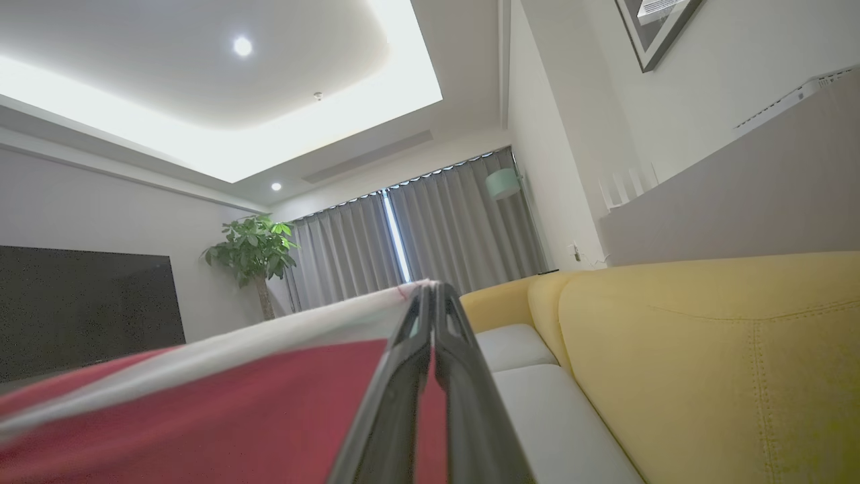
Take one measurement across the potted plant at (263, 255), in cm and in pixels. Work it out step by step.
Physical size ≈ 75.7 cm
Endpoints: (237, 282), (290, 228)
Size in the image = √((290 - 237)² + (282 - 228)²) = 76 px
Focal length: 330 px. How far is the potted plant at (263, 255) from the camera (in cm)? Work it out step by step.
Depth = focal length · physical size / size in the image = 330 · 75.7 / 76 = 328.7 cm
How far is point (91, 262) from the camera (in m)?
2.03
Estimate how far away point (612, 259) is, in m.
1.50
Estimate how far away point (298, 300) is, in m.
3.99
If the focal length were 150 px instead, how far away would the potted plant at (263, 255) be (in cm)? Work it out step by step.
Depth = focal length · physical size / size in the image = 150 · 75.7 / 76 = 149.4 cm
